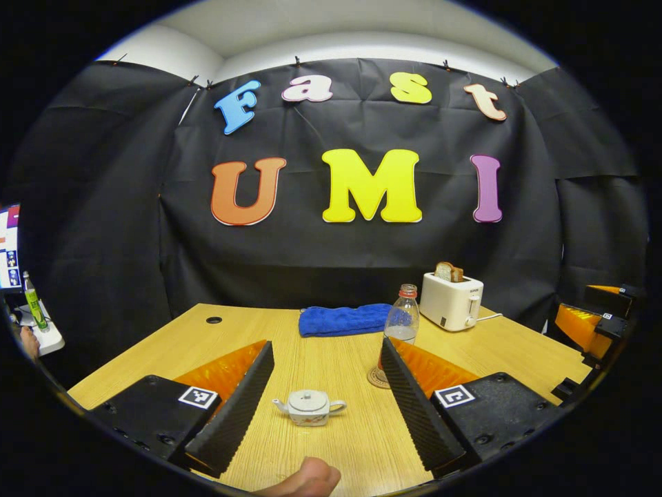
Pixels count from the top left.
depth check: pixel (446, 370) vs pixel (277, 101), which is farther
[a] pixel (277, 101)
[b] pixel (446, 370)
Answer:
[a]
From where this photo was taken, how far away is pixel (407, 351)?
[a] 4 cm
[b] 12 cm
[c] 7 cm
Answer:
[b]
distance pixel (407, 351) and pixel (277, 101)
[a] 70 cm
[b] 46 cm
[c] 106 cm
Answer:
[c]
How much distance separates the camera from pixel (174, 275)?
[a] 35 cm
[b] 75 cm
[c] 163 cm
Answer:
[b]
Pixel (349, 212) — depth?
[a] 34 cm
[b] 157 cm
[c] 16 cm
[d] 73 cm
Answer:
[d]
Please determine whether pixel (207, 385) is closer to the camera than pixel (223, 211).
[a] No
[b] Yes
Answer:
[b]
